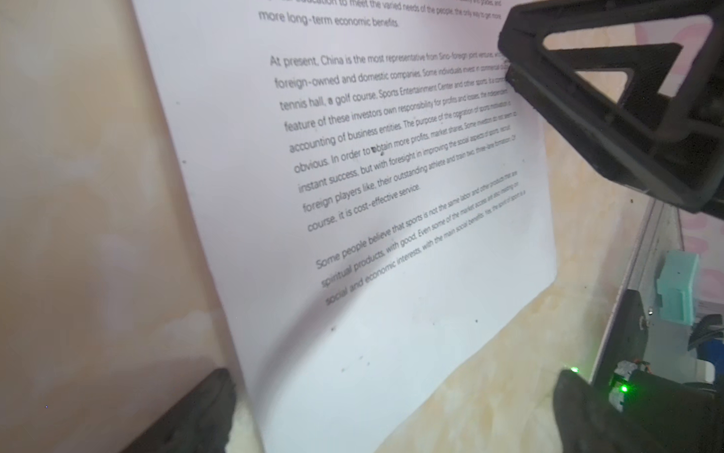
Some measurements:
which farther the point at x=413, y=274 vs the point at x=328, y=220	the point at x=413, y=274
the point at x=626, y=390 distance from viewpoint	26.5 cm
nearer to lens (the point at x=56, y=447 / the loose sheet at x=364, y=287)	the point at x=56, y=447
farthest of the point at x=35, y=386 and the point at x=439, y=60	the point at x=439, y=60
sensor-to-point at x=402, y=385 distance	14.9 cm
measured distance the point at x=328, y=220 to the loose sheet at x=364, y=287	3.0 cm
